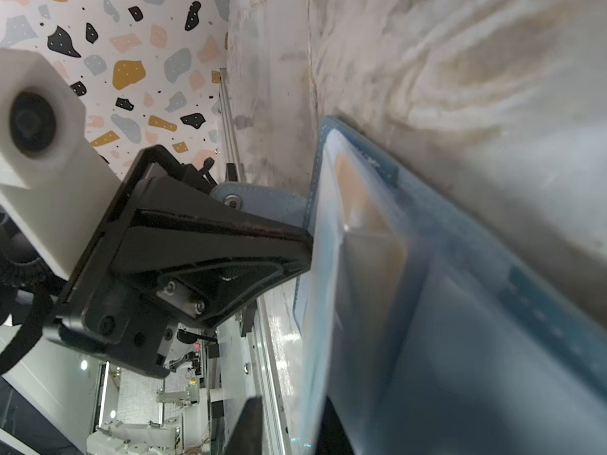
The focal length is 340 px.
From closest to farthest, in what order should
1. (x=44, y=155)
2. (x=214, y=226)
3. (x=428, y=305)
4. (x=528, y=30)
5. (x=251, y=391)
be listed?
(x=528, y=30) < (x=428, y=305) < (x=44, y=155) < (x=214, y=226) < (x=251, y=391)

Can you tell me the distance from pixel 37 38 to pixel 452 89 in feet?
2.069

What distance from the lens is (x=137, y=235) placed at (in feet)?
0.476

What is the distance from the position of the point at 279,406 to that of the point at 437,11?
0.818 ft

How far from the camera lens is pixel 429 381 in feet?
0.284

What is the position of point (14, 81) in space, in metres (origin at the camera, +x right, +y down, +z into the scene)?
(-0.087, -0.041, 0.097)

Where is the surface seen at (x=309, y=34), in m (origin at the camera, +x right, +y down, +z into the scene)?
(0.002, -0.088, 0.165)

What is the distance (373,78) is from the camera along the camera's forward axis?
0.365 ft

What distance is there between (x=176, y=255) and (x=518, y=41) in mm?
126

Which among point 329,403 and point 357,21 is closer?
point 329,403

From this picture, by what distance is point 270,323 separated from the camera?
0.272 m

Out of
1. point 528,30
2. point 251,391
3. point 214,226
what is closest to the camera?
point 528,30

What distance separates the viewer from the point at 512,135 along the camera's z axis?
0.216ft

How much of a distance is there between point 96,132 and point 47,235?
0.570 m

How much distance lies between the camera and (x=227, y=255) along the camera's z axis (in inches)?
5.40

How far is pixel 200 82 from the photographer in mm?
580

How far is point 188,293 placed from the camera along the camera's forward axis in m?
0.164

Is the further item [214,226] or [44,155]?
[214,226]

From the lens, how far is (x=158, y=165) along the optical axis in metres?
0.185

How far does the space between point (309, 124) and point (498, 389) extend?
132mm

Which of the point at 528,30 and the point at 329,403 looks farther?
the point at 329,403

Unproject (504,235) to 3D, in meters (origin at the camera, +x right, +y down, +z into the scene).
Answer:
(0.039, 0.001, 0.068)

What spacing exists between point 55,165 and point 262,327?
0.215m
